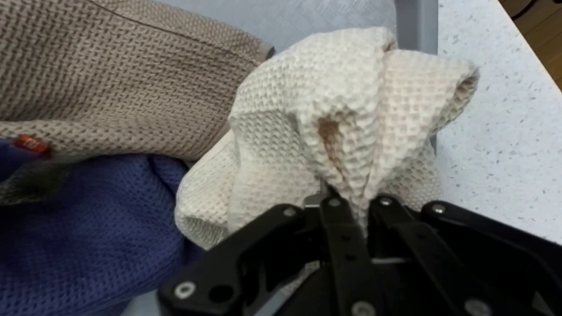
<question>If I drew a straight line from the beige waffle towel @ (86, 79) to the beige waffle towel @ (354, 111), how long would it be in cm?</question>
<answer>18.6 cm</answer>
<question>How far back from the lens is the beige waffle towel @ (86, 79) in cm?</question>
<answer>21.4 cm</answer>
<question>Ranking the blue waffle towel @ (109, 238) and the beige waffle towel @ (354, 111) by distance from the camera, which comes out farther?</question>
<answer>the blue waffle towel</answer>
